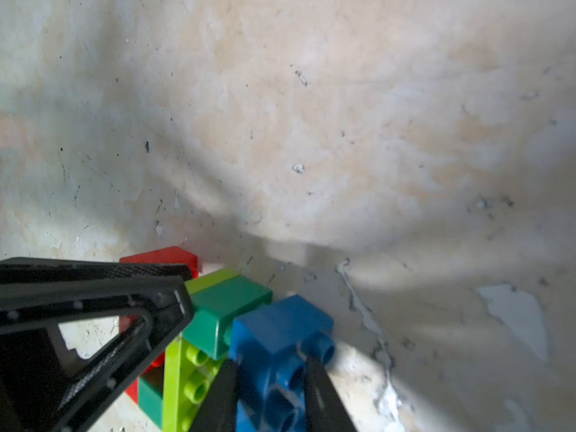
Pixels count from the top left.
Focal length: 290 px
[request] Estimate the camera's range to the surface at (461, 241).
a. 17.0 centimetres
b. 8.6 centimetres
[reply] b. 8.6 centimetres
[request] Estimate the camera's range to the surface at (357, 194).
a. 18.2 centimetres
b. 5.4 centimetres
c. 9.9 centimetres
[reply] c. 9.9 centimetres
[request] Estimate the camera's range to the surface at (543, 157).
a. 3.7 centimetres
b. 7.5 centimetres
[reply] b. 7.5 centimetres
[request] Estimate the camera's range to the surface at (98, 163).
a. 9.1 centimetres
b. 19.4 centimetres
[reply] b. 19.4 centimetres
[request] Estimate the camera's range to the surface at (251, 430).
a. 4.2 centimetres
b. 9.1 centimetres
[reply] b. 9.1 centimetres
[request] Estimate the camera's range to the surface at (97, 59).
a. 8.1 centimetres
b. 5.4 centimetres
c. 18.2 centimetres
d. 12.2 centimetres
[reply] c. 18.2 centimetres
